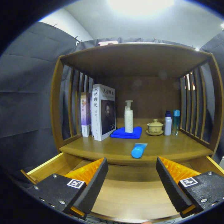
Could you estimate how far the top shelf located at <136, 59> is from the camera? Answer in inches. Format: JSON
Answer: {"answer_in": 12.7}
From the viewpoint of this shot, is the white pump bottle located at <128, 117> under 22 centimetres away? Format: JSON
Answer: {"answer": false}
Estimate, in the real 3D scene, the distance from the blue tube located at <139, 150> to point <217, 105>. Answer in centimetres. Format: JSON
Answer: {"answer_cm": 27.8}
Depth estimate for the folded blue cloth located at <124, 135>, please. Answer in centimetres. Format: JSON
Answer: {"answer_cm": 42.1}
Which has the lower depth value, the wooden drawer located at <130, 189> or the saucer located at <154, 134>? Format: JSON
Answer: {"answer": "wooden drawer"}
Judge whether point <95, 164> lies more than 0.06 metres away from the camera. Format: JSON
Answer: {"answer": true}
